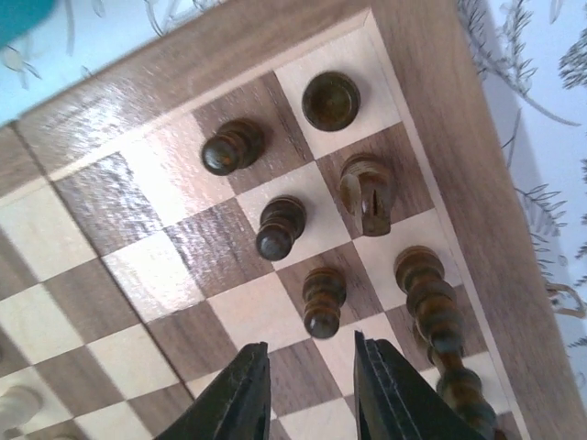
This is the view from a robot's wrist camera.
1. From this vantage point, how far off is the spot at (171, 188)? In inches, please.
around 5.4 in
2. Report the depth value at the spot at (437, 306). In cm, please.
around 10.2 cm
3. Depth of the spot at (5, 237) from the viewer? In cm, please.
around 15.2 cm
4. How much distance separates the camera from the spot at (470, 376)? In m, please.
around 0.112 m
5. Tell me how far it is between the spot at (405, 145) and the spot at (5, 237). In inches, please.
around 5.9 in
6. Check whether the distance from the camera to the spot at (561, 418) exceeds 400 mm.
no
